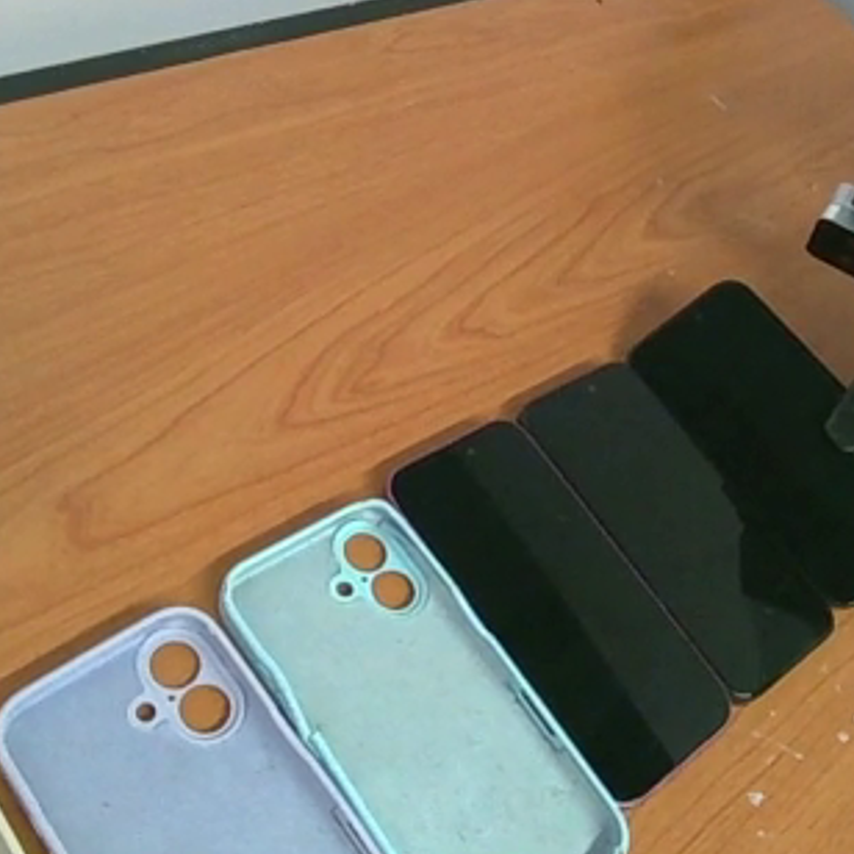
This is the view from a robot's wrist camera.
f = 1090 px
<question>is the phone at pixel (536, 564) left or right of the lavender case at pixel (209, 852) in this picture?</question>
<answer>right</answer>
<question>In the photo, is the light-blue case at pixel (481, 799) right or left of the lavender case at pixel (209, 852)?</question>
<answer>right</answer>
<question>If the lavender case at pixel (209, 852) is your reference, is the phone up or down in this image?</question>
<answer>up</answer>
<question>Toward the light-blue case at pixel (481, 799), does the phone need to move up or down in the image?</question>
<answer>down</answer>
